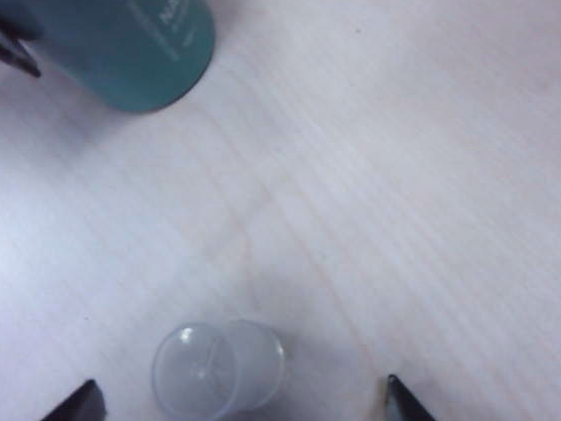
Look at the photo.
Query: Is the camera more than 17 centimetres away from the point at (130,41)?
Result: No
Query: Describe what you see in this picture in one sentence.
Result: A small clear plastic cup-like object lies on a pale wood-grain table between two dark gripper tips, with part of a dark green container at the top left.
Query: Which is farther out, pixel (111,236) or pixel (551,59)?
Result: Pixel (111,236) sits farther back.
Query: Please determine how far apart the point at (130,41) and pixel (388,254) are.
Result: I'd say 8.4 centimetres.
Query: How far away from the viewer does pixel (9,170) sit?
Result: About 15.7 centimetres from the camera.
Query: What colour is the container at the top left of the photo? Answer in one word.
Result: Green
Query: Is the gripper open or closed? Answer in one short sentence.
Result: The gripper is open.
